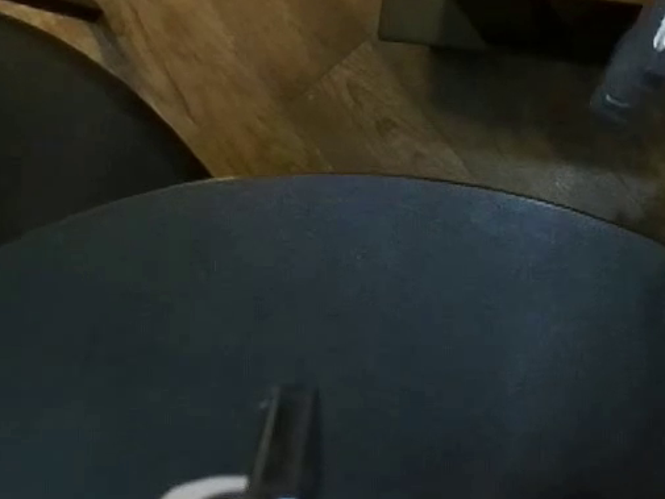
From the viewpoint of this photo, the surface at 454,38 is 1.32 m away.
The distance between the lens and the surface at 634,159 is 1.29 m.
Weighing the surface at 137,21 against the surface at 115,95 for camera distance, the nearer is the surface at 115,95.
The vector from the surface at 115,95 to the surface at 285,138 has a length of 0.49 m.
